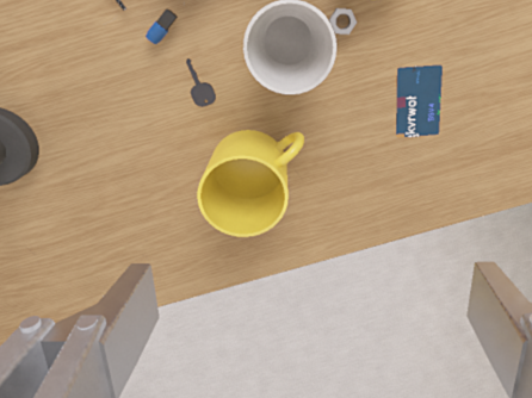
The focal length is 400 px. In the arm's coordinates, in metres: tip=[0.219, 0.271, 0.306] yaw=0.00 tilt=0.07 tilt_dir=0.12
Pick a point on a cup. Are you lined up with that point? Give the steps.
Cup: pixel (290, 47)
Going straight down, the gripper lands at: (289, 90)
Offset right in the image: about 0.002 m
Offset up in the image: about 0.050 m
Image right, in the arm's axes = (cos(yaw), sin(yaw)) = (cos(0.00), sin(0.00)) = (1.000, 0.000)
Image up, in the arm's axes = (-sin(yaw), cos(yaw)) = (0.000, 1.000)
Move = offset right * image right + offset up * image up = 0.002 * (1.000, 0.000) + 0.050 * (0.000, 1.000) = (0.002, 0.050) m
New position = tip + move = (0.219, 0.271) + (0.002, 0.050) = (0.221, 0.321) m
Length of the move = sqrt(0.002^2 + 0.050^2) = 0.050 m
Lined up (within 0.02 m)? 0.050 >= 0.02, so no
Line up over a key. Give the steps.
Key: pixel (200, 89)
Going straight down, the gripper lands at: (289, 90)
Offset right in the image: about -0.101 m
Offset up in the image: about 0.003 m
Image right, in the arm's axes = (cos(yaw), sin(yaw)) = (cos(0.00), sin(0.00)) = (1.000, 0.000)
Image up, in the arm's axes = (-sin(yaw), cos(yaw)) = (0.000, 1.000)
Move = offset right * image right + offset up * image up = -0.101 * (1.000, 0.000) + 0.003 * (0.000, 1.000) = (-0.101, 0.003) m
New position = tip + move = (0.219, 0.271) + (-0.101, 0.003) = (0.118, 0.274) m
Length of the move = sqrt((-0.101)^2 + 0.003^2) = 0.101 m
Lined up to begin with (within 0.02 m)? 0.101 >= 0.02, so no
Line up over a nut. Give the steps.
Nut: pixel (348, 26)
Going straight down, the gripper lands at: (289, 90)
Offset right in the image: about 0.065 m
Offset up in the image: about 0.071 m
Image right, in the arm's axes = (cos(yaw), sin(yaw)) = (cos(0.00), sin(0.00)) = (1.000, 0.000)
Image up, in the arm's axes = (-sin(yaw), cos(yaw)) = (0.000, 1.000)
Move = offset right * image right + offset up * image up = 0.065 * (1.000, 0.000) + 0.071 * (0.000, 1.000) = (0.065, 0.071) m
New position = tip + move = (0.219, 0.271) + (0.065, 0.071) = (0.284, 0.342) m
Length of the move = sqrt(0.065^2 + 0.071^2) = 0.096 m
Lined up to begin with (within 0.02 m)? 0.096 >= 0.02, so no
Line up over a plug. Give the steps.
Plug: pixel (161, 26)
Going straight down, the gripper lands at: (289, 90)
Offset right in the image: about -0.133 m
Offset up in the image: about 0.073 m
Image right, in the arm's axes = (cos(yaw), sin(yaw)) = (cos(0.00), sin(0.00)) = (1.000, 0.000)
Image up, in the arm's axes = (-sin(yaw), cos(yaw)) = (0.000, 1.000)
Move = offset right * image right + offset up * image up = -0.133 * (1.000, 0.000) + 0.073 * (0.000, 1.000) = (-0.133, 0.073) m
New position = tip + move = (0.219, 0.271) + (-0.133, 0.073) = (0.086, 0.344) m
Length of the move = sqrt((-0.133)^2 + 0.073^2) = 0.152 m
Lined up to begin with (within 0.02 m)? 0.152 >= 0.02, so no
